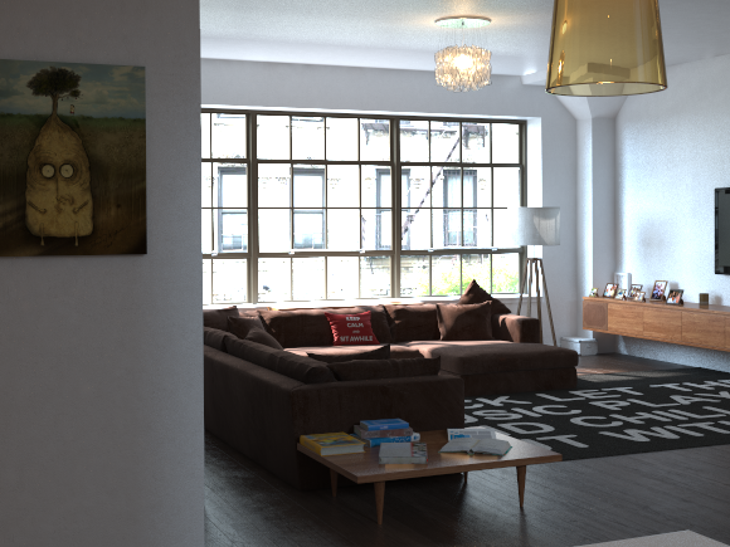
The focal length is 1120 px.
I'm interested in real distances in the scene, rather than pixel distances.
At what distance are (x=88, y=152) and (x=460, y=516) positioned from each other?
283 centimetres

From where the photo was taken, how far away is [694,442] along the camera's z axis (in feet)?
23.5

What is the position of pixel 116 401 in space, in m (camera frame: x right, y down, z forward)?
(-0.79, 0.41, 3.61)

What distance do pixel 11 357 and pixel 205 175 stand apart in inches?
299

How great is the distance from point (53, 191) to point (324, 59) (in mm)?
7401

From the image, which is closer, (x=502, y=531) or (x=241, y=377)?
(x=502, y=531)

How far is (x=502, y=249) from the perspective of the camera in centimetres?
1224

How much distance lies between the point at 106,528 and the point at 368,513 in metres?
2.13

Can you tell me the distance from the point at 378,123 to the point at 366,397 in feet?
19.7

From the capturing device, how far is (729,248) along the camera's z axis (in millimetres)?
10251

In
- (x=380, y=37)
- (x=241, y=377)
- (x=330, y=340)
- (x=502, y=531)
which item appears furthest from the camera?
(x=330, y=340)

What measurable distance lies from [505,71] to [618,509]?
6.76 m

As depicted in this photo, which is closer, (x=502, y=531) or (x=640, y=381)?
(x=502, y=531)

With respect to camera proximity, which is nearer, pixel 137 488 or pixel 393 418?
pixel 137 488

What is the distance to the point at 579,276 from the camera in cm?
1217

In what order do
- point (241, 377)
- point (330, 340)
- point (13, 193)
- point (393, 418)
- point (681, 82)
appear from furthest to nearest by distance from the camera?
point (681, 82), point (330, 340), point (241, 377), point (393, 418), point (13, 193)

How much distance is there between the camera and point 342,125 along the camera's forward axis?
1151 centimetres

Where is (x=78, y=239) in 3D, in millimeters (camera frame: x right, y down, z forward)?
(-892, -107, 3512)

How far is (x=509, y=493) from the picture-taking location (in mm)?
5898

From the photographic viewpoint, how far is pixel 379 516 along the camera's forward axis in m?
5.32

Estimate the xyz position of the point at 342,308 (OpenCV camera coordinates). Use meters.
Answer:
(-0.20, 0.32, 10.27)

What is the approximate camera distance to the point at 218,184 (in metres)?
11.0

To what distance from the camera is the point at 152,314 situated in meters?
3.64
